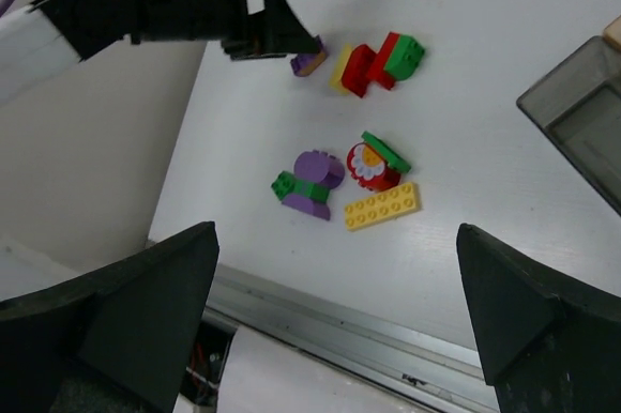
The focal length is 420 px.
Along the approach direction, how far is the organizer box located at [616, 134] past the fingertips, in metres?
0.179
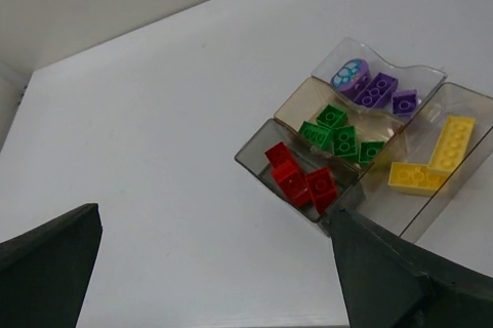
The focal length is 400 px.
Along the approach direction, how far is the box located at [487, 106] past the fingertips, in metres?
0.265
